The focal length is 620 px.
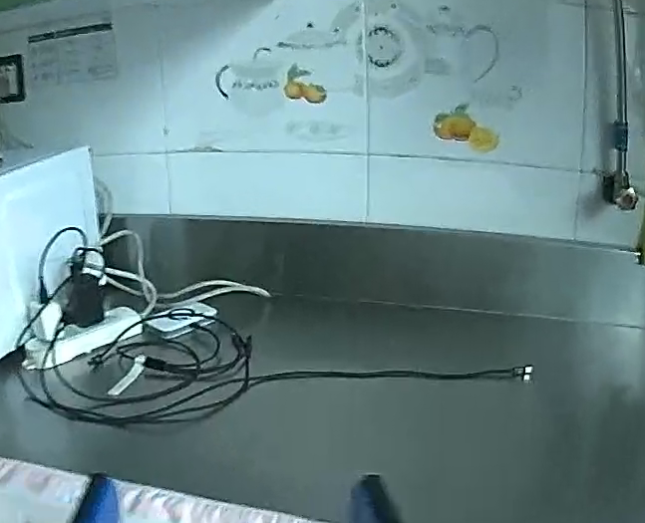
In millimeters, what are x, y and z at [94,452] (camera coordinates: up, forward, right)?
(-196, 578, -233)

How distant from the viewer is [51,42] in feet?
3.104

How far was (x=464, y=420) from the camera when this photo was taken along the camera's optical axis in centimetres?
65.6

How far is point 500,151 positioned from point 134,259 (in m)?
0.615

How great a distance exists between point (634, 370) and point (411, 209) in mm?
411

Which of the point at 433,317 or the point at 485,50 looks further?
the point at 433,317

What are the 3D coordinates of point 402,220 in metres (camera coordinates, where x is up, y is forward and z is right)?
(0.064, 0.953, 0.125)

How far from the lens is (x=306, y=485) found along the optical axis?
54.8 centimetres

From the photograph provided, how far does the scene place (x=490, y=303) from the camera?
939 millimetres

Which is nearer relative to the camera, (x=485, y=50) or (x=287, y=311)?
(x=485, y=50)

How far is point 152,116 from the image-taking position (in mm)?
967

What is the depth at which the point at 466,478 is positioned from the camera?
0.559 m

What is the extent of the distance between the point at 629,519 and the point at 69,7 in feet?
2.967

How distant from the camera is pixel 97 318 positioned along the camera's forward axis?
805mm

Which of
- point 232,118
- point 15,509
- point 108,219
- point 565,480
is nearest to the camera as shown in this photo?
point 15,509

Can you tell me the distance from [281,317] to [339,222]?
179 mm

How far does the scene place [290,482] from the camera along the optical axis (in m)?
0.550

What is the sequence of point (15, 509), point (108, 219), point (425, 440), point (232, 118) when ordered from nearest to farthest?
point (15, 509)
point (425, 440)
point (232, 118)
point (108, 219)

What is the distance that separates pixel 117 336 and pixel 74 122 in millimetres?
419

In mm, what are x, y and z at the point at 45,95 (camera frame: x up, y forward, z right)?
(308, 983, -478)

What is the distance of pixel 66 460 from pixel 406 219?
2.004 feet

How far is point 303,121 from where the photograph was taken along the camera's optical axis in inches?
36.62

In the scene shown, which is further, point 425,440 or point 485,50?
point 485,50
